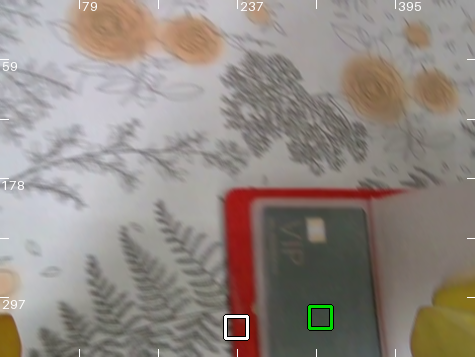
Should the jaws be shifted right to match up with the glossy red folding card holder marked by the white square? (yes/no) yes
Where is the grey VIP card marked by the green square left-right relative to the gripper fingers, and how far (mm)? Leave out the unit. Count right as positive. 48
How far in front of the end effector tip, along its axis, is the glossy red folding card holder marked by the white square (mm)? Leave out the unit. 57
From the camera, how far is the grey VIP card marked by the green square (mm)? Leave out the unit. 173
